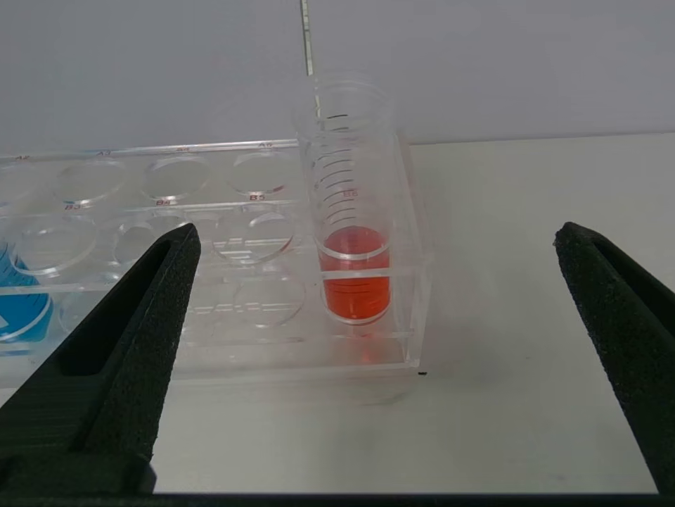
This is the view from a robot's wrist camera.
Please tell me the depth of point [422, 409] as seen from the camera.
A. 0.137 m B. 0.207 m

B.

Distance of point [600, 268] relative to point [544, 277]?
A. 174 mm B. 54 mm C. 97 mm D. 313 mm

A.

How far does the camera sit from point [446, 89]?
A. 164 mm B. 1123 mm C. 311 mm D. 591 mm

C.

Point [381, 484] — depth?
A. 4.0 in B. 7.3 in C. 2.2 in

B.

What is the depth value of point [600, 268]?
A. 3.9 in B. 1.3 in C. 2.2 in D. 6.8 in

A.

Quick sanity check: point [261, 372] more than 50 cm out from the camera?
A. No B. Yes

A.

